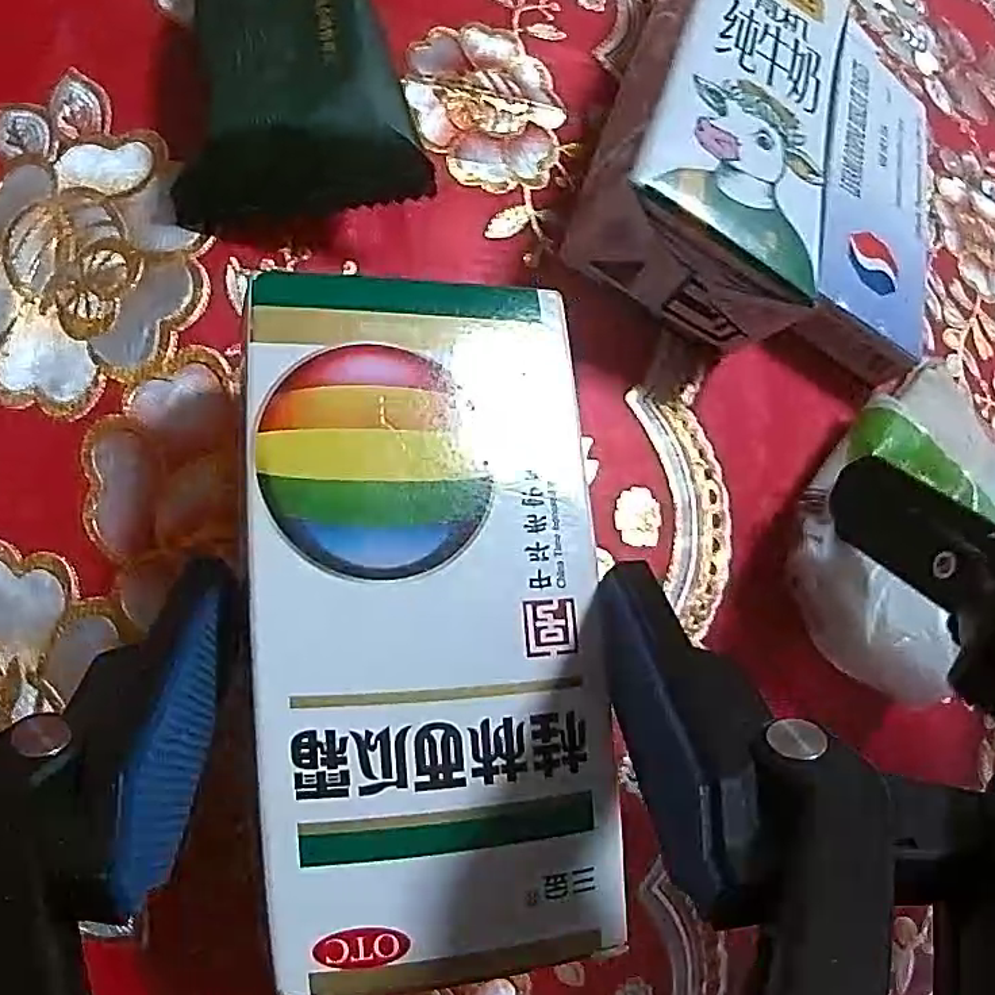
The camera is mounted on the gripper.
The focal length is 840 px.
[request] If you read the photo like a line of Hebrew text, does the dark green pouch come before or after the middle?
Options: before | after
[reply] after
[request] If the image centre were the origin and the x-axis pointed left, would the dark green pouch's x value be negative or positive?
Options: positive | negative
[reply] positive
